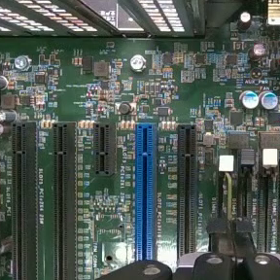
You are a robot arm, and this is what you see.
Please report the distance between the lens and the point at (132, 5). Reply in plain English.

The point at (132, 5) sits about 13.0 centimetres away.

Roughly how far is the point at (132, 5) from the motherboard @ (188, 95) in the actual scene? Reply in plain English.

Around 6.8 centimetres.

Length of the straight line joining the point at (268, 149) and the point at (266, 228)? Reply in plain English.

Around 4.0 centimetres, point to point.

Depth reading at the motherboard @ (188, 95)? Reply in plain English.

I'd estimate 18.8 centimetres.

